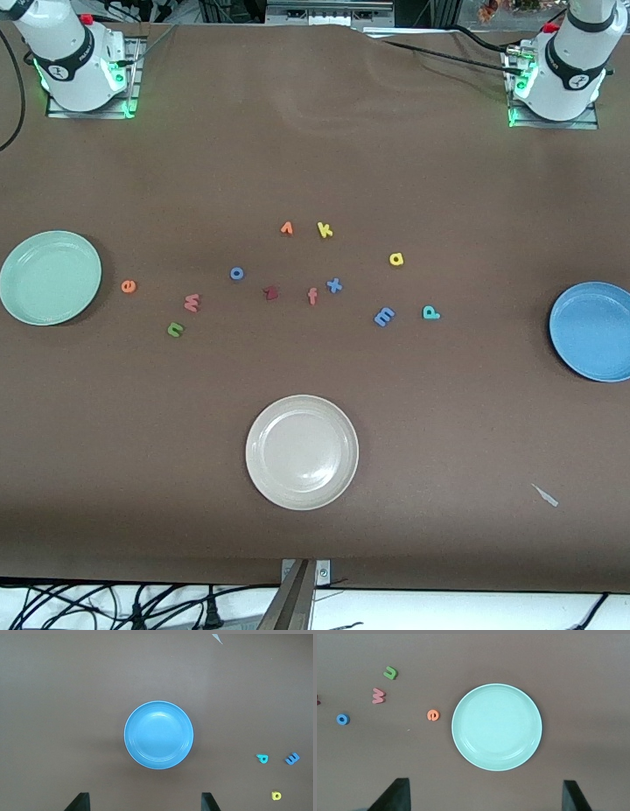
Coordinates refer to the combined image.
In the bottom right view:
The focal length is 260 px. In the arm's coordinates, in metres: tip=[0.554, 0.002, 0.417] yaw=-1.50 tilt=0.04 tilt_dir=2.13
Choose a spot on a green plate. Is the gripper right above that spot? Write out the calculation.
Green plate: pixel (496, 727)
Spot straight below the gripper: (505, 692)
Error right in the image ≈ -0.020 m
Error up in the image ≈ -0.080 m
Image right, in the arm's axes = (cos(yaw), sin(yaw)) = (cos(-1.50), sin(-1.50)) = (0.071, -0.997)
Image up, in the arm's axes = (-sin(yaw), cos(yaw)) = (0.997, 0.071)
Move = error right · image right + error up · image up = -0.020 · (0.071, -0.997) + (-0.080) · (0.997, 0.071) = (-0.081, 0.014) m
Target = tip + move = (0.554, 0.002) + (-0.081, 0.014) = (0.473, 0.016) m
Distance to move = √((-0.081)² + 0.014²) = 0.082 m
Lined up (within 0.02 m)? 0.082 ≥ 0.02, so no
